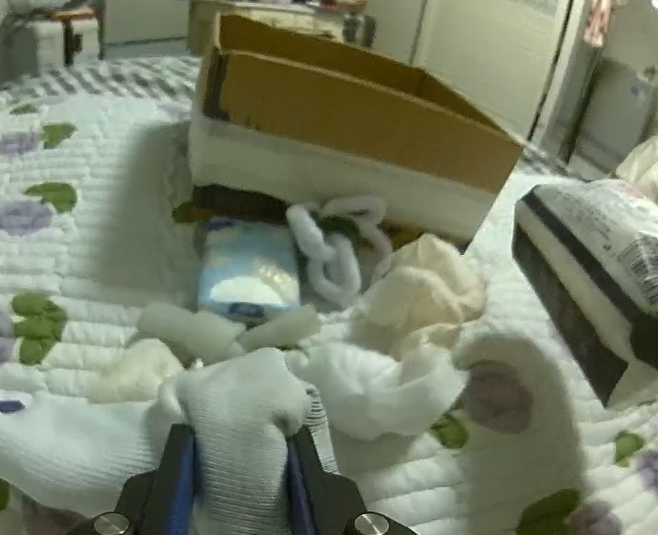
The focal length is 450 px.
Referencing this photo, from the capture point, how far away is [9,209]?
0.243 metres

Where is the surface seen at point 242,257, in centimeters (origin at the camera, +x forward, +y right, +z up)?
(24.3, -4.6, 0.6)

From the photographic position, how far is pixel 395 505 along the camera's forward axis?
172 millimetres

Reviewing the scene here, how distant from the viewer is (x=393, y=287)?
226 mm

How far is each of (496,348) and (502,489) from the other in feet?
0.273

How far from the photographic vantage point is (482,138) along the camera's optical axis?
0.922 feet

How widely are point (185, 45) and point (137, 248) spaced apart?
1856 millimetres

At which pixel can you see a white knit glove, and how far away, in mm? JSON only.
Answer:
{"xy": [86, 454], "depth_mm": 102}

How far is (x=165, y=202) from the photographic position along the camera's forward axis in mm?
292

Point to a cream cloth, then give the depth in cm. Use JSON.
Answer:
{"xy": [425, 294], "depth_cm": 21.1}

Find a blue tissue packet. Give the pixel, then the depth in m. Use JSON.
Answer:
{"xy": [249, 271], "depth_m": 0.236}

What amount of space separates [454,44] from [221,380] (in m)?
2.648

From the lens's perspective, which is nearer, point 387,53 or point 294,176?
point 294,176

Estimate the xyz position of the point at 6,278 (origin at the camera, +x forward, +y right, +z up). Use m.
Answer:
(0.202, -0.174, -0.001)

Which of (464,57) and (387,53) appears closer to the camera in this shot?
(464,57)

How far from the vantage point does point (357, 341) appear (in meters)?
0.240

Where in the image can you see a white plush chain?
(332, 243)

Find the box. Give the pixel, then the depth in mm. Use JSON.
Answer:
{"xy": [351, 125], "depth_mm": 255}

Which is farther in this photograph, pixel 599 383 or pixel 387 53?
pixel 387 53

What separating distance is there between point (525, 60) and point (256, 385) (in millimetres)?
2486

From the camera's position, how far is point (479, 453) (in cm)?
19.6

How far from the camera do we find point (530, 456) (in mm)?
200
